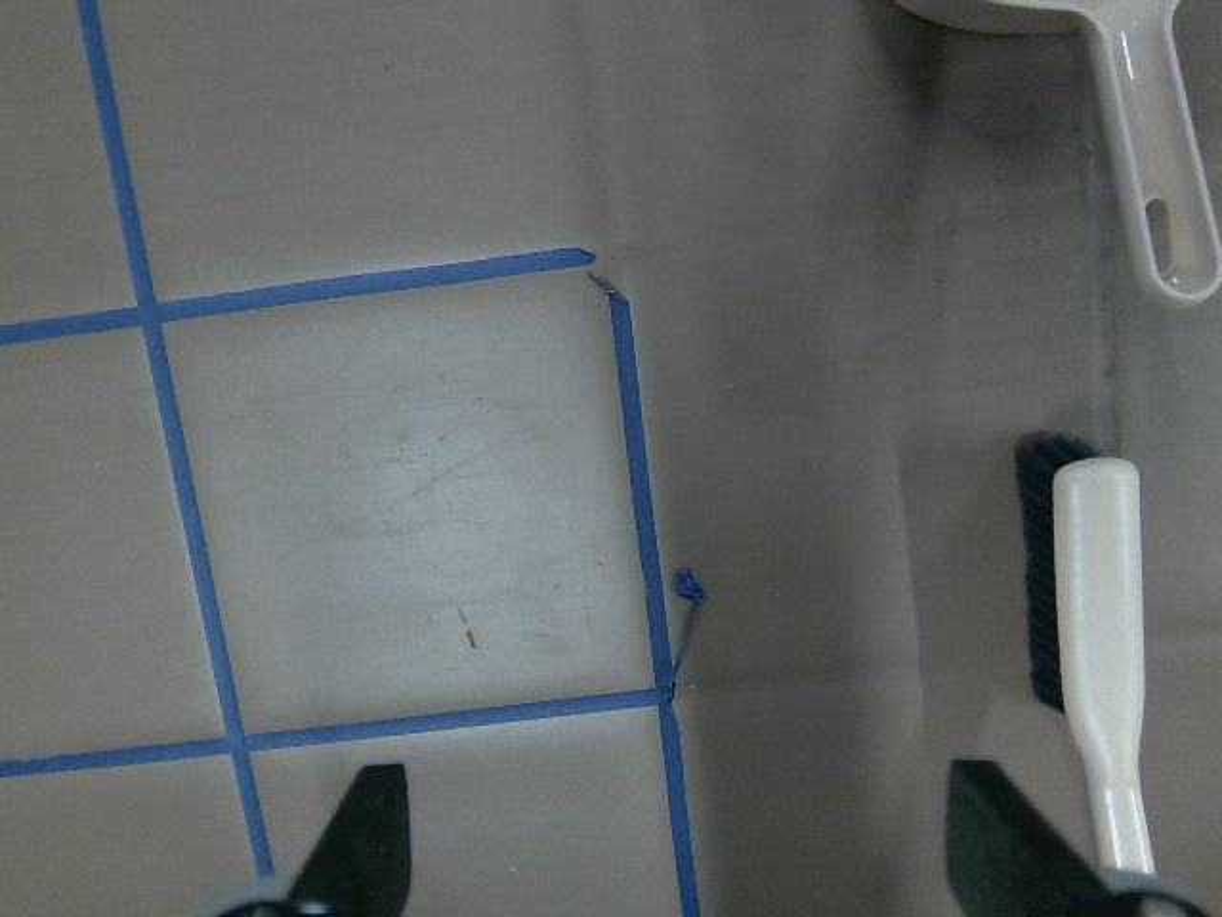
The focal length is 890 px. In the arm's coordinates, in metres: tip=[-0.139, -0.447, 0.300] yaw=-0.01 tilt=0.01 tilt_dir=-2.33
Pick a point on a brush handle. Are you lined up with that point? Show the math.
Brush handle: at (1096, 491)
Spot straight below the gripper: (648, 499)
Offset right in the image ≈ 0.206 m
Offset up in the image ≈ 0.009 m
Image right, in the arm's axes = (cos(yaw), sin(yaw)) = (cos(-0.01), sin(-0.01)) = (1.000, -0.010)
Image up, in the arm's axes = (-sin(yaw), cos(yaw)) = (0.010, 1.000)
Move = offset right × image right + offset up × image up = 0.206 × (1.000, -0.010) + 0.009 × (0.010, 1.000) = (0.206, 0.007) m
Target = tip + move = (-0.139, -0.447) + (0.206, 0.007) = (0.067, -0.440) m
Distance to move = √(0.206² + 0.007²) = 0.206 m
Lined up (within 0.02 m)? 0.206 ≥ 0.02, so no
